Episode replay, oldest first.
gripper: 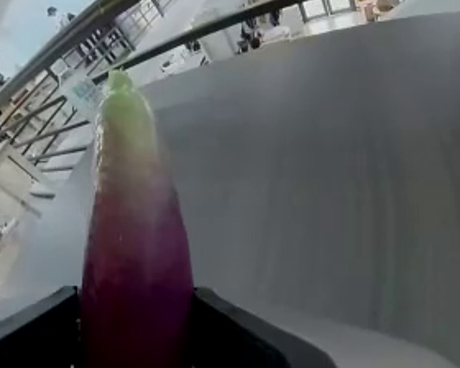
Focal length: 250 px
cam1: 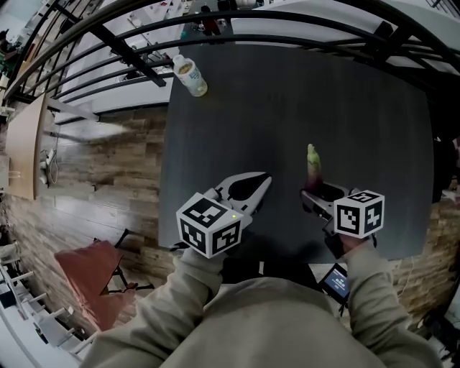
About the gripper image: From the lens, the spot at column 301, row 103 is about 37.7 centimetres away.
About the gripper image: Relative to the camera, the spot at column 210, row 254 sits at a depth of 28.2 centimetres.
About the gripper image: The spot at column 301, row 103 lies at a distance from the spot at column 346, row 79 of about 8.1 centimetres.
